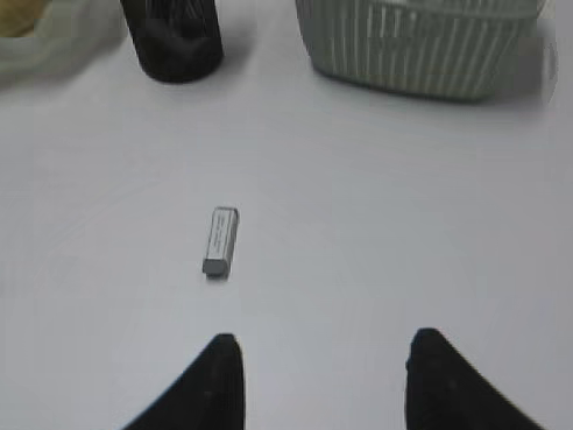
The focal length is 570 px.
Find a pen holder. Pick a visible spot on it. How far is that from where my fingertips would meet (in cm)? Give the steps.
Where the fingertips would meet: pixel (328, 378), depth ~ 12.1 cm
Pen holder: pixel (174, 36), depth ~ 46.6 cm
Ahead = object depth - fingertip depth = 46.6 - 12.1 = 34.5 cm
Right of the fingertips ~ -12.9 cm
Down from the fingertips ~ -20.5 cm
Total distance = sqrt(ahead**2 + right**2 + down**2) = sqrt(34.5**2 + (-12.9)**2 + (-20.5)**2) = 42.2 cm
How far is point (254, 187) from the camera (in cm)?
43.4
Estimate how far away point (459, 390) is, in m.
0.093
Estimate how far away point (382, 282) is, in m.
0.389
